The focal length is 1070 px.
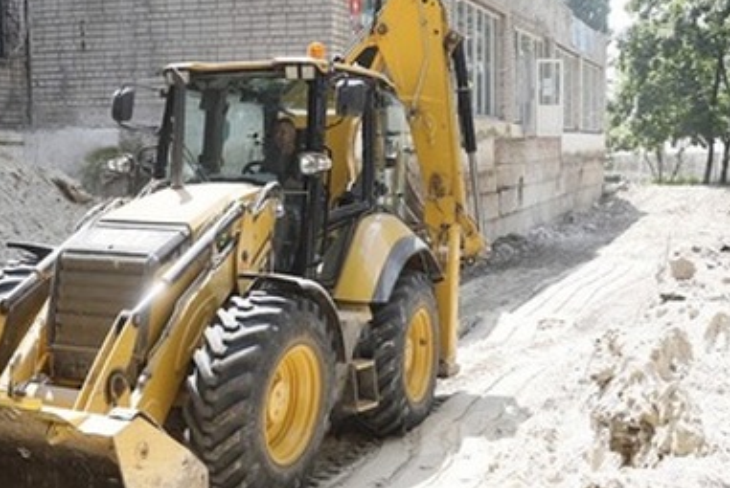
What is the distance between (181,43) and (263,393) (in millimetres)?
8819

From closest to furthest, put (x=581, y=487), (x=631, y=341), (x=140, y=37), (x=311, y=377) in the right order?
(x=581, y=487) < (x=311, y=377) < (x=631, y=341) < (x=140, y=37)

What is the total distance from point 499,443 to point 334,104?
8.08 ft

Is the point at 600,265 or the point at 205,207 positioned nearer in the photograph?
the point at 205,207

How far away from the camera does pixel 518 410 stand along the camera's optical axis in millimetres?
7998

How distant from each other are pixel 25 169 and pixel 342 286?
641cm

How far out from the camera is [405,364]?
279 inches

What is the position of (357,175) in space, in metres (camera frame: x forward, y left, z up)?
(7.27, 0.06, 0.47)

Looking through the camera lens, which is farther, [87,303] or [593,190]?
[593,190]

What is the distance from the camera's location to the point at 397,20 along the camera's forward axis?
8.44 m

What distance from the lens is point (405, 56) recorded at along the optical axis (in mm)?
8461

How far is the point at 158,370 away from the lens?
17.3 ft

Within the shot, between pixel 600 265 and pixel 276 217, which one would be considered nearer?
pixel 276 217

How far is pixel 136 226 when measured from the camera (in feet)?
19.3

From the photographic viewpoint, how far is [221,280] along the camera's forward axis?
5.84 m

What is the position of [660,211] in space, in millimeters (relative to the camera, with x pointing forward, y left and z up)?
(28158, -7345, 821)

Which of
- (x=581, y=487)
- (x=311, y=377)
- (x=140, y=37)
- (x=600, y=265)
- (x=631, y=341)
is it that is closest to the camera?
(x=581, y=487)

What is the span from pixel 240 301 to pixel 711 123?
1800 inches

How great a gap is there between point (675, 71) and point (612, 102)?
8193 millimetres

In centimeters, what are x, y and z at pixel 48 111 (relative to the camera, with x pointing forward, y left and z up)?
(1437, 436, 183)

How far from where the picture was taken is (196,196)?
20.5 ft

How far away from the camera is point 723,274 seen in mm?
11553

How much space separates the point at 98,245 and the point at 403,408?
96.5 inches
